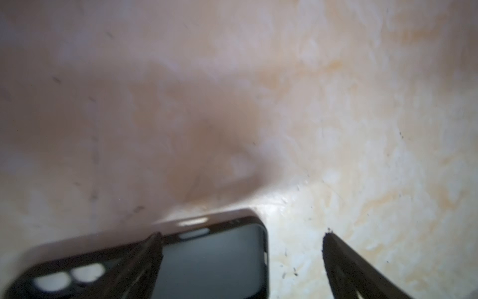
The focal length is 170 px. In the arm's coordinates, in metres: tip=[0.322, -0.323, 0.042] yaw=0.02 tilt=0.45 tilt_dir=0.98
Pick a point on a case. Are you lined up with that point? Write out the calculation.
Case: at (211, 258)
Spot straight below the gripper: (228, 216)
Error right in the picture ≈ -0.014 m
Error up in the picture ≈ -0.028 m
Picture right, in the arm's axes = (cos(yaw), sin(yaw)) = (cos(0.02), sin(0.02)) = (1.000, 0.020)
Picture up, in the arm's axes = (-sin(yaw), cos(yaw)) = (-0.020, 1.000)
Move = error right · picture right + error up · picture up = -0.014 · (1.000, 0.020) + (-0.028) · (-0.020, 1.000) = (-0.013, -0.028) m
New position = tip + move = (0.322, -0.323) + (-0.013, -0.028) = (0.309, -0.351) m
Length of the move = √((-0.013)² + (-0.028)²) = 0.031 m
Lined up (within 0.02 m)? 0.031 ≥ 0.02, so no
